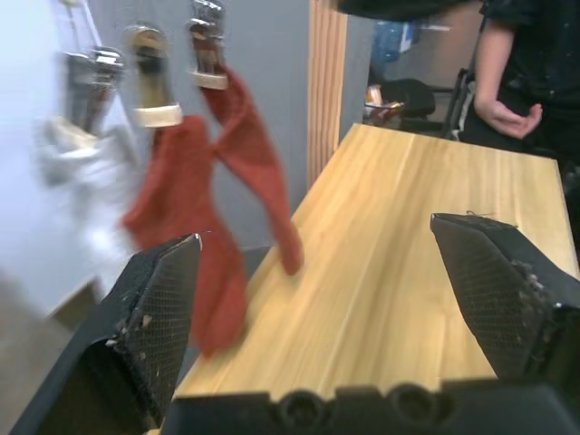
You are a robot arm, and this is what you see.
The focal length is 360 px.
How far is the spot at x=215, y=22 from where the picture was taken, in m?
0.193 metres
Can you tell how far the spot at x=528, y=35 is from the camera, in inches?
33.8 inches
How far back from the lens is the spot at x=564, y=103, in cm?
85.7 centimetres
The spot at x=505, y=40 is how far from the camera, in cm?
87.1 centimetres
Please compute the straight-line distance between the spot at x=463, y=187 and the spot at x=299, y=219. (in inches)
8.8 inches
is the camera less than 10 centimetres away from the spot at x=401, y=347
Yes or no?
no
